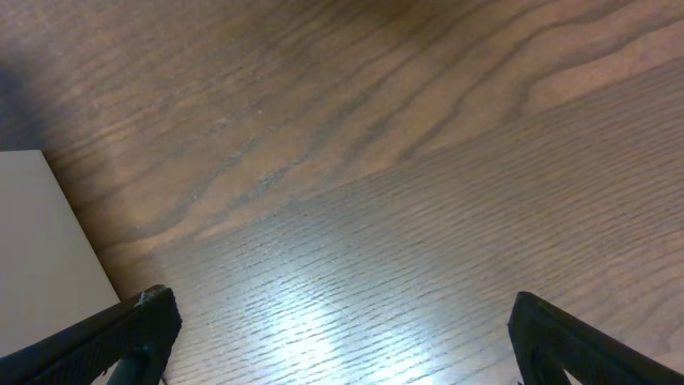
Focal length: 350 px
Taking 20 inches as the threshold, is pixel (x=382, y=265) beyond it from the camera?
No
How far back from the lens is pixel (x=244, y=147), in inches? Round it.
Approx. 9 inches
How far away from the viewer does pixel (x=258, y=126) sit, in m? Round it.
Approx. 0.22 meters
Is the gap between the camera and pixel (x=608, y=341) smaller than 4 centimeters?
No
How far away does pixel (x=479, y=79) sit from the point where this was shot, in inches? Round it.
Approx. 8 inches
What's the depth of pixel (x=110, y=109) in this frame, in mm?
Approx. 218 millimeters
